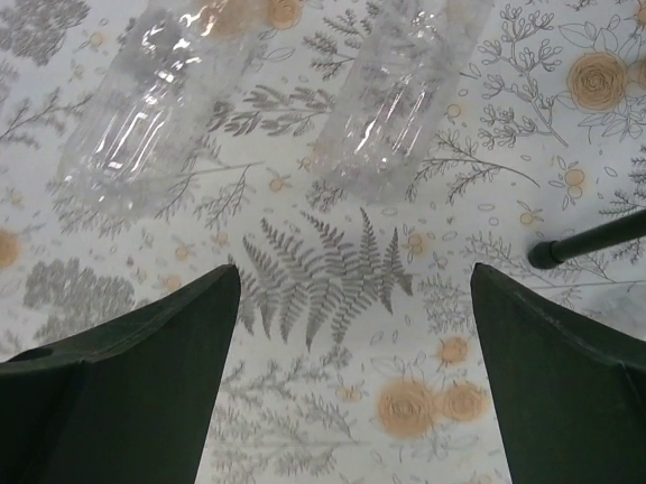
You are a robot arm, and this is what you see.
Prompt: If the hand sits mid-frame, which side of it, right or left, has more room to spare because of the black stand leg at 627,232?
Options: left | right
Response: left

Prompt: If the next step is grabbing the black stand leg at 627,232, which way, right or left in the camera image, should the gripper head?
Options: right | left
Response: right

